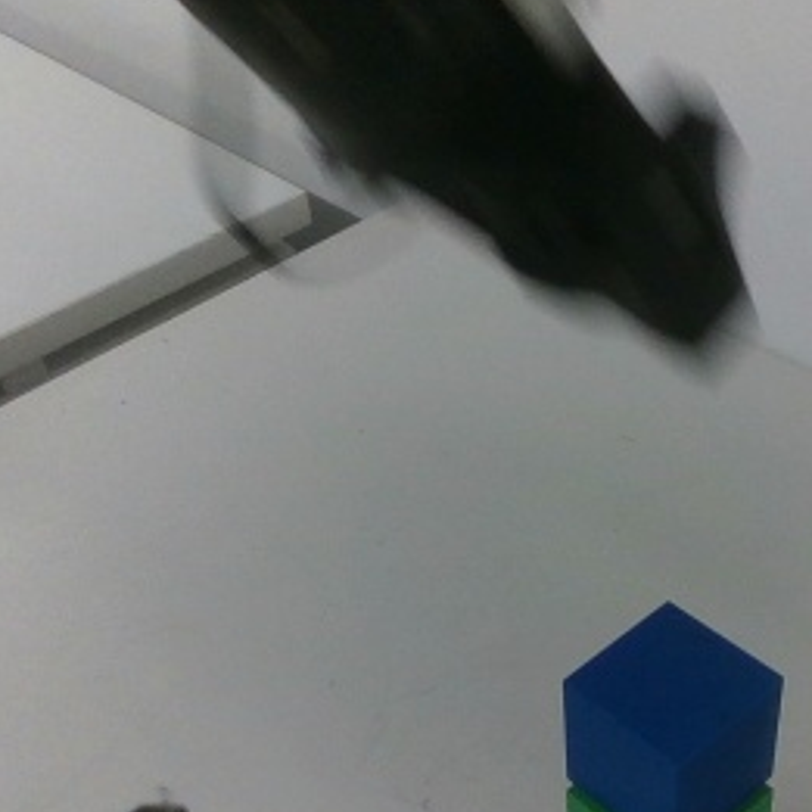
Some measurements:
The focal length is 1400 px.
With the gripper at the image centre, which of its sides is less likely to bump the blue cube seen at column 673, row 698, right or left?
left
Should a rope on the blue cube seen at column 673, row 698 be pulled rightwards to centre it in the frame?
no
